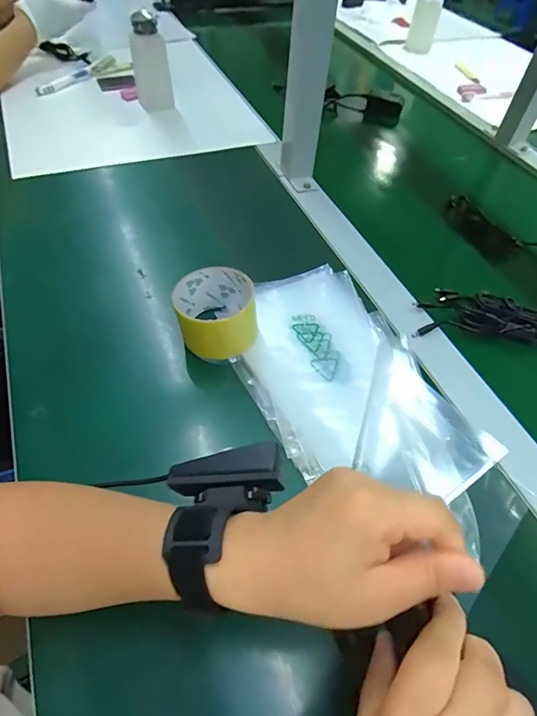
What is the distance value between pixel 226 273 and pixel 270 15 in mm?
1440

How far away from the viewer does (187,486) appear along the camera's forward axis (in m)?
0.260

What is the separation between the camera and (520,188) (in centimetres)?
86.5

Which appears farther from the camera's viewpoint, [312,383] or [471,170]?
[471,170]

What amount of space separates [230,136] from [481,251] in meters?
0.752

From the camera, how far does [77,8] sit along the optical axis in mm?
844

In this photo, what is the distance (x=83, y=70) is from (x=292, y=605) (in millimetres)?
1014

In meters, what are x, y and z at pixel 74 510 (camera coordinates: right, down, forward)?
(-0.120, 0.096, 0.262)

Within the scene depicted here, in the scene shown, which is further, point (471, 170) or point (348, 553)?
point (471, 170)

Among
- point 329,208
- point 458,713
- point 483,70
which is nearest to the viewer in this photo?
point 458,713

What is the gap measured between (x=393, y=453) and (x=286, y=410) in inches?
6.01

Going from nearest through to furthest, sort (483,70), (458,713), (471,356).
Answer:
(458,713) → (471,356) → (483,70)

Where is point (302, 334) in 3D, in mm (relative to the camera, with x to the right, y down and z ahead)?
(38, -25, 459)

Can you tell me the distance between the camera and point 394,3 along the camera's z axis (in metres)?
1.401

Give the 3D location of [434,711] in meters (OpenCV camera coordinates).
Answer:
(0.070, 0.149, 0.172)

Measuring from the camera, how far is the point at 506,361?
53.3 cm

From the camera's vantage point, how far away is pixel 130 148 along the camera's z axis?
887 millimetres

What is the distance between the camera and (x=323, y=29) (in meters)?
0.524

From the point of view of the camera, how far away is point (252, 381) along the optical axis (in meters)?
0.416

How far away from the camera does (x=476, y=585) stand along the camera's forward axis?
18.7cm

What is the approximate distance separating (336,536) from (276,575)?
0.036 m

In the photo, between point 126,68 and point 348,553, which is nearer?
point 348,553

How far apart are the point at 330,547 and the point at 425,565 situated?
1.79 inches
